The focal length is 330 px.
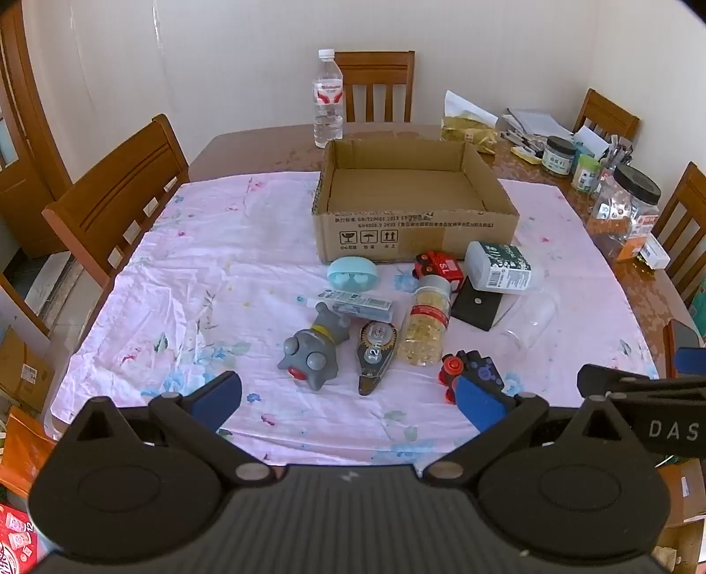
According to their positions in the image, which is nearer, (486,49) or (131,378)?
(131,378)

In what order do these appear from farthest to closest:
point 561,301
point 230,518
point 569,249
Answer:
point 569,249 → point 561,301 → point 230,518

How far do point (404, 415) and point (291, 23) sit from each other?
146.3 centimetres

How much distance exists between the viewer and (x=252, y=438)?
0.888ft

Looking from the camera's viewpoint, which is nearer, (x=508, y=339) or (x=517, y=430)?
(x=517, y=430)

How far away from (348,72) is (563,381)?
134.1cm

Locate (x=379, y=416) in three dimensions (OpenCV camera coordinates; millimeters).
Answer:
(27, 109, 287)

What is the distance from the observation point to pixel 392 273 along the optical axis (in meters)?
0.406

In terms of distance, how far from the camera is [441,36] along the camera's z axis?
3.402 ft

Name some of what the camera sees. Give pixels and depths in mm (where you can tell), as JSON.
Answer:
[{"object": "water bottle", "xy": [328, 102]}, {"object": "correction tape", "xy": [375, 358], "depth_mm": 315}, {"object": "teal case", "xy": [352, 274], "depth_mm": 380}, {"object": "red toy train", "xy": [439, 267], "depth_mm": 372}, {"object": "capsule bottle", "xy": [426, 322], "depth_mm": 303}]

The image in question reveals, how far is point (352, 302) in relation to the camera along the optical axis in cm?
34.1

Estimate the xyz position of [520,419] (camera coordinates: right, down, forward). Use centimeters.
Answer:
(4.5, 3.3, 7.5)

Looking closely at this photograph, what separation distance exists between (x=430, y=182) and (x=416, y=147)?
0.072 meters

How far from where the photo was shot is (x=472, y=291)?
37.0 centimetres

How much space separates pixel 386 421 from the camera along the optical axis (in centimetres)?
28.4

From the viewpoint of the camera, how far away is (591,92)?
1.015 meters

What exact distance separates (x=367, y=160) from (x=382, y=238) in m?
0.241

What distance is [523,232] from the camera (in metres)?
0.457
